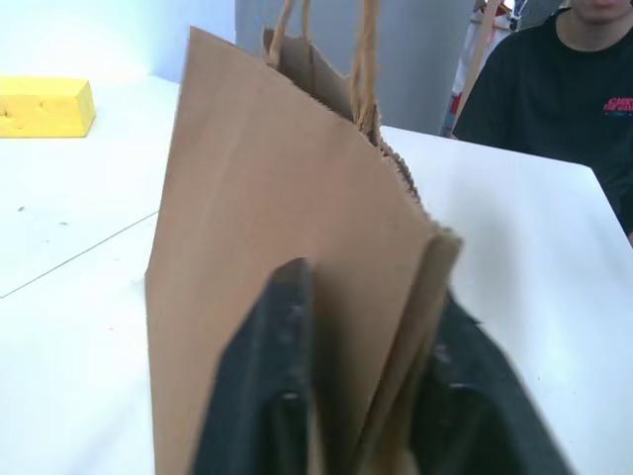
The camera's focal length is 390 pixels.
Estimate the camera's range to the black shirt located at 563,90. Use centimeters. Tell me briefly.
I'd say 86.3 cm.
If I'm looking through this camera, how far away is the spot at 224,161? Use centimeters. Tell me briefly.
15.0 cm.
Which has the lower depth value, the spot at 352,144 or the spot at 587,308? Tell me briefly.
The spot at 352,144 is nearer.
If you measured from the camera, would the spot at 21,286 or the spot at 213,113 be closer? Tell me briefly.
The spot at 213,113.
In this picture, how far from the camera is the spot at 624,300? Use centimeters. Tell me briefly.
Roughly 29.4 cm from the viewpoint.
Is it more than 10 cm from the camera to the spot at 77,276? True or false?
True
